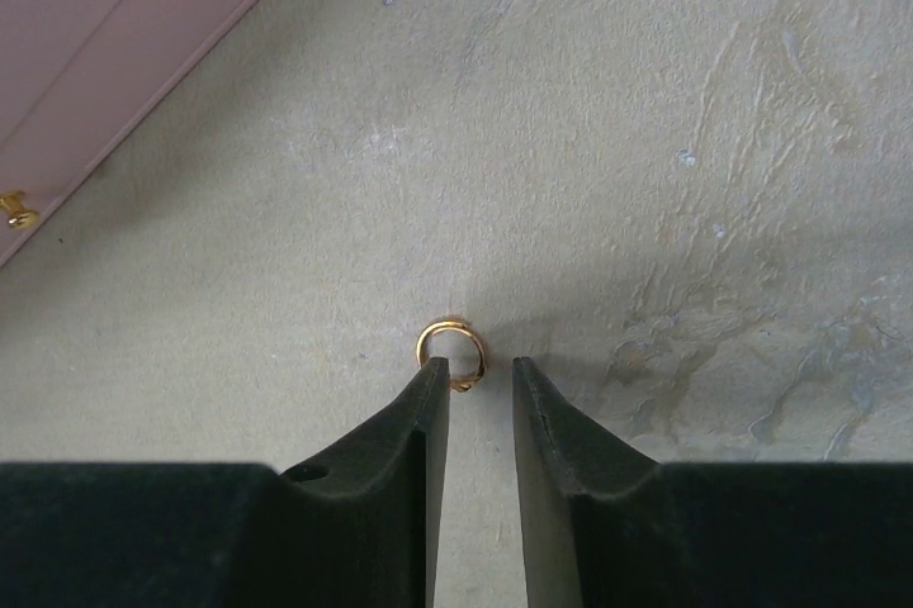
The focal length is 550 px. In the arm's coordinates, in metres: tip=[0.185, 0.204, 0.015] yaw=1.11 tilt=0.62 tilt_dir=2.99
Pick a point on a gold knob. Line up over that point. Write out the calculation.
Gold knob: at (10, 202)
Where the gripper would land: (486, 357)
Error right in the image ≈ -0.120 m
Error up in the image ≈ 0.044 m
Image right, in the arm's axes = (cos(yaw), sin(yaw)) = (cos(1.11), sin(1.11)) = (0.445, 0.896)
Image up, in the arm's axes = (-sin(yaw), cos(yaw)) = (-0.896, 0.445)
Move = error right * image right + error up * image up = -0.120 * (0.445, 0.896) + 0.044 * (-0.896, 0.445) = (-0.093, -0.088) m
Target = tip + move = (0.185, 0.204) + (-0.093, -0.088) = (0.092, 0.116) m
Length of the move = sqrt((-0.093)^2 + (-0.088)^2) = 0.128 m
Lined up to begin with (within 0.02 m)? 0.128 >= 0.02, so no
